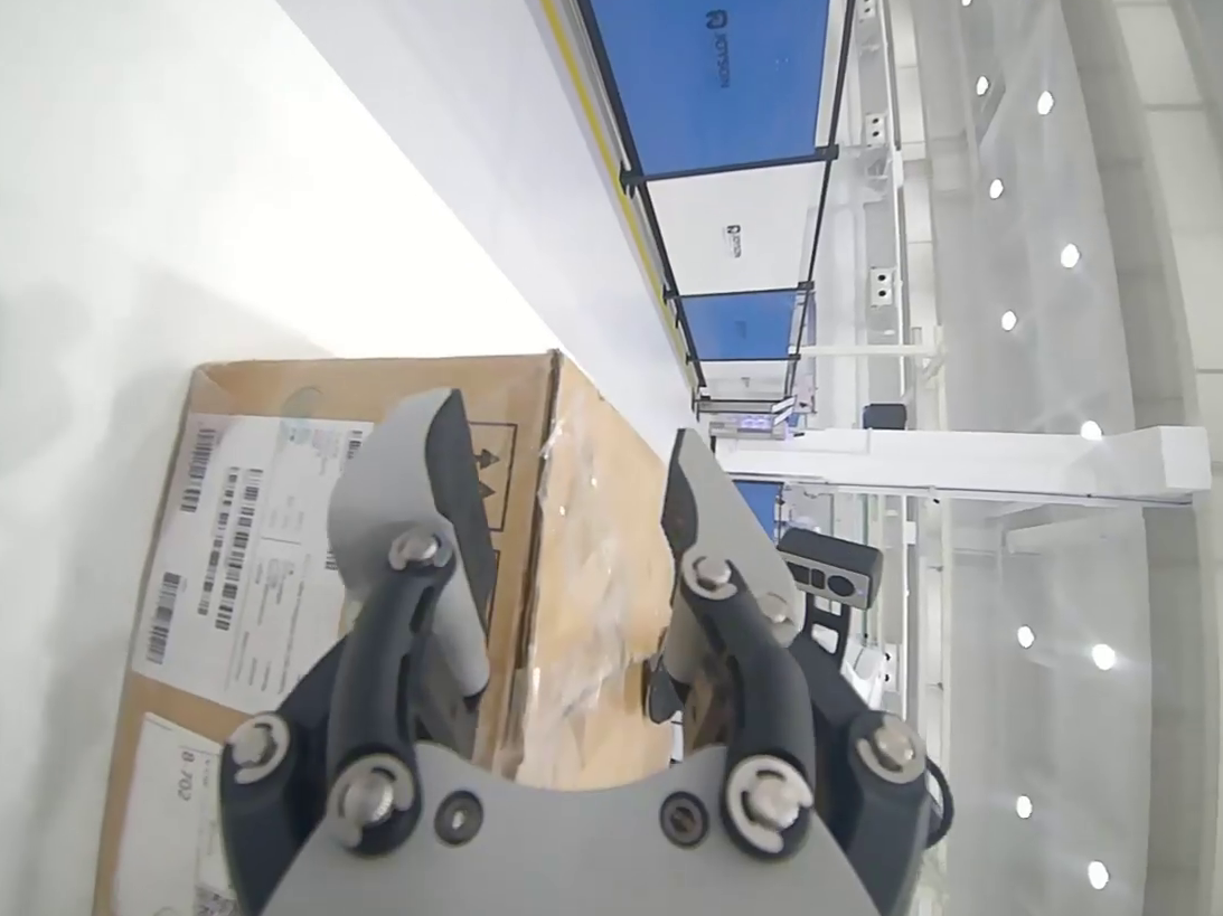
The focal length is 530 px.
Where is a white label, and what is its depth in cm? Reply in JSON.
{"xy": [243, 603], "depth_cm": 18.0}
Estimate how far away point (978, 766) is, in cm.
488.6
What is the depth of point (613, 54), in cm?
231.6
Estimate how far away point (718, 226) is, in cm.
339.7
